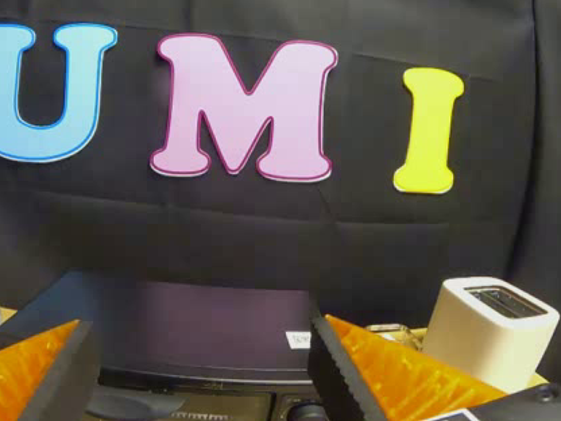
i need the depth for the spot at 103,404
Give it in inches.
12.4 in

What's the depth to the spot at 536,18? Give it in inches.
37.2 in

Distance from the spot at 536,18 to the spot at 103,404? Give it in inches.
50.9 in

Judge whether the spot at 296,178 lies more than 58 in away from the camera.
no

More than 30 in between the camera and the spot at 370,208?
yes

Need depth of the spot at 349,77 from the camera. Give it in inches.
34.6 in

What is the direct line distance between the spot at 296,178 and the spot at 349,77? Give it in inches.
10.6 in

